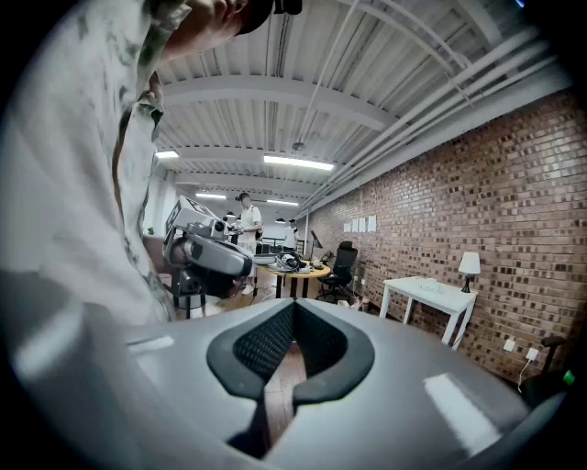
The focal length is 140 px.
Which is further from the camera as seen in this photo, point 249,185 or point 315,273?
point 249,185

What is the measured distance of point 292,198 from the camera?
5055 millimetres

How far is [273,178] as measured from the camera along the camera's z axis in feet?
14.271

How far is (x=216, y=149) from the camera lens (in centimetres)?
261.0

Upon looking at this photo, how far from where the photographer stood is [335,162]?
303.3 centimetres

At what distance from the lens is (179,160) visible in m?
2.597

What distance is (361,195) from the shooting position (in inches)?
107.69

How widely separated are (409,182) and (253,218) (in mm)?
2384

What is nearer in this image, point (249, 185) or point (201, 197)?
point (249, 185)

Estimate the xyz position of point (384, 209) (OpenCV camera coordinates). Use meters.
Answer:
(1.482, -0.362, 2.065)

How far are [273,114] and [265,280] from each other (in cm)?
330.3

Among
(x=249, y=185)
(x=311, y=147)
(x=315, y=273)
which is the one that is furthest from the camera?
(x=249, y=185)

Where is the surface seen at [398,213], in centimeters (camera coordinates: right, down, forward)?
(152.4, -26.8, 177.5)

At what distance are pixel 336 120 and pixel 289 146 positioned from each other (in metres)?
1.124

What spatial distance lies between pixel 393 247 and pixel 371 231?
610 millimetres

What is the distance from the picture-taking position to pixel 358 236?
2764 millimetres

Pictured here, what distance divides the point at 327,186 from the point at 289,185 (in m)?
1.371

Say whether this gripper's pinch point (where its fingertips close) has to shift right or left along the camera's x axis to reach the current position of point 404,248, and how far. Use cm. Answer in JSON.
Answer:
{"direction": "right", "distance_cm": 150.5}

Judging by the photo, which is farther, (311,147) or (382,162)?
(311,147)

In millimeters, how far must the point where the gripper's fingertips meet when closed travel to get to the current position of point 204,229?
170

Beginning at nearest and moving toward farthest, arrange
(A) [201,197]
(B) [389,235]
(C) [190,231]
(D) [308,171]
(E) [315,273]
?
1. (C) [190,231]
2. (E) [315,273]
3. (B) [389,235]
4. (D) [308,171]
5. (A) [201,197]

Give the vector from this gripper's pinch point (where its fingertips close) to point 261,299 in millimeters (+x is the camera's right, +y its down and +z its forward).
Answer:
(-566, 1105, 2075)

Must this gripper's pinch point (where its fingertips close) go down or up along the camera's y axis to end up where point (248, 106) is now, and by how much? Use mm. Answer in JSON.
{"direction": "up", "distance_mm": 1907}

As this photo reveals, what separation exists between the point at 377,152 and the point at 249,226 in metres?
2.308

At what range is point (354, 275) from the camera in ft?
8.977

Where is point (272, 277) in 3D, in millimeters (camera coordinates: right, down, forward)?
(-574, 1164, 3372)

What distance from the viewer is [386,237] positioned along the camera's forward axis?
198.8 cm
